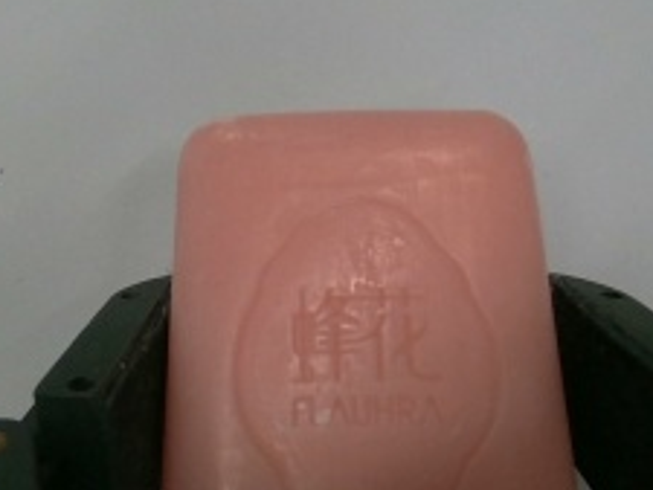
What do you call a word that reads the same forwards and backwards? A palindrome.
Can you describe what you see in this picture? A pink bar with rounded corners and embossed lettering is between two dark gripper fingers against a plain pale grey background.
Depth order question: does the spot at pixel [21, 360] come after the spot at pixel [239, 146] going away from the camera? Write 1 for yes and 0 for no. 1
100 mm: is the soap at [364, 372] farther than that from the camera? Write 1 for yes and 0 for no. 0
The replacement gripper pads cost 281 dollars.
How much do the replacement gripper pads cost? They cost 281 dollars.
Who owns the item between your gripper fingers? I can't tell from the photo.
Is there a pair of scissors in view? No, there isn't.
